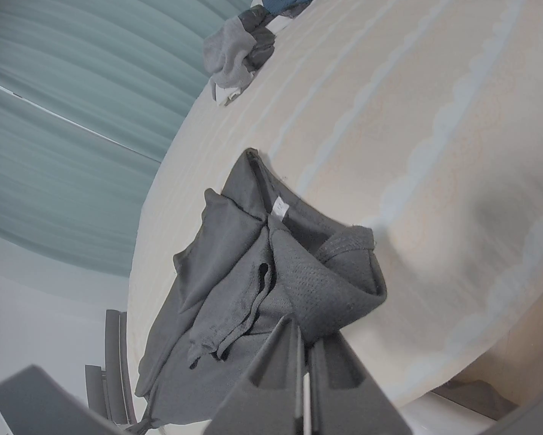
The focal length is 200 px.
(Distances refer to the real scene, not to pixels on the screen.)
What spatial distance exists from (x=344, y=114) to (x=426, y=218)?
0.111 metres

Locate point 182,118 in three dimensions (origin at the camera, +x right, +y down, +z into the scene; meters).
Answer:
(-0.739, -0.783, 1.438)

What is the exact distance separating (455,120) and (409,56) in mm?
85

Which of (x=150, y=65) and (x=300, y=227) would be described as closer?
(x=300, y=227)

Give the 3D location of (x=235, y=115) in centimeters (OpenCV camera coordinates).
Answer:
(-7.4, -19.6, 35.4)

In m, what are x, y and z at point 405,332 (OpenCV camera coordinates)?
(0.066, 0.060, 0.077)

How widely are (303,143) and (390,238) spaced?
12.0 cm

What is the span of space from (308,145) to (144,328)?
2.303 ft

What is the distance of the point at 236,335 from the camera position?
144mm

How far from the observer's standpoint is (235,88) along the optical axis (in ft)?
1.216

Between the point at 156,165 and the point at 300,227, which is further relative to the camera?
the point at 156,165

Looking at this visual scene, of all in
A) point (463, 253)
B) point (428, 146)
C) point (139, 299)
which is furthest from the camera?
point (139, 299)

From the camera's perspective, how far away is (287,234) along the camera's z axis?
0.127 metres

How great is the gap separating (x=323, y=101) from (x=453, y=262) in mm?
177

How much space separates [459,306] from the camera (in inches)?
2.44

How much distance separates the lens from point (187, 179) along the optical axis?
491 mm

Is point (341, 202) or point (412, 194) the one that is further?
point (341, 202)

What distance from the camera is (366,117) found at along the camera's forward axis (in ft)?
0.424

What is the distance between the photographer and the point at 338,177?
136mm

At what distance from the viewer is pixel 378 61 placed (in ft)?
0.432

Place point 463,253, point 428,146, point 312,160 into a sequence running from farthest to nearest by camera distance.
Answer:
point 312,160, point 428,146, point 463,253

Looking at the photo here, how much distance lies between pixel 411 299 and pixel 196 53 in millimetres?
1779

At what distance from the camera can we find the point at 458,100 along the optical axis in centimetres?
7.6
